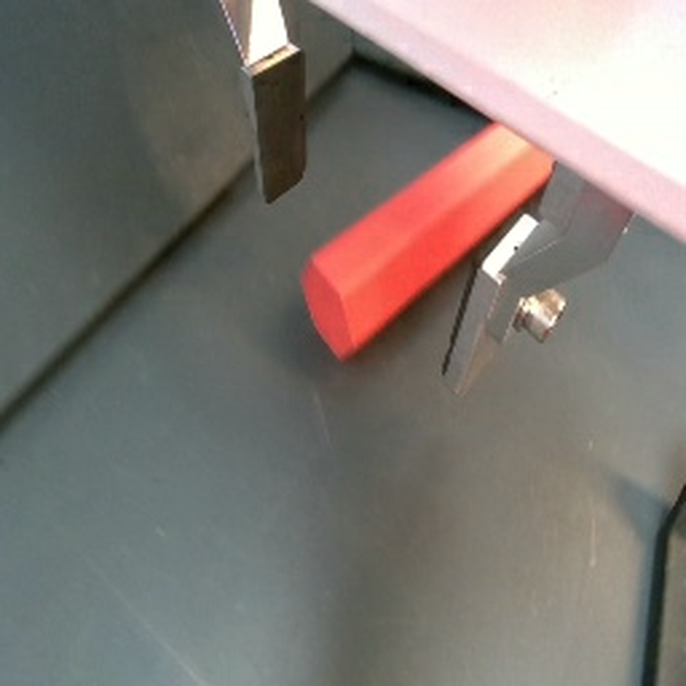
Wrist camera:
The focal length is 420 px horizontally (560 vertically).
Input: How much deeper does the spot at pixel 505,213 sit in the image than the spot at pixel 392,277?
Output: ~3 cm
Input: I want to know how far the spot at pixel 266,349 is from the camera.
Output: ~17 cm
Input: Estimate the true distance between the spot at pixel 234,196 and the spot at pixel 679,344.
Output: ~21 cm
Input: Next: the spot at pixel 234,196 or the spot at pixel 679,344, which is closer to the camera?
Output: the spot at pixel 679,344
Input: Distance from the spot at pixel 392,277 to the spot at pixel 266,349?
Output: ~5 cm
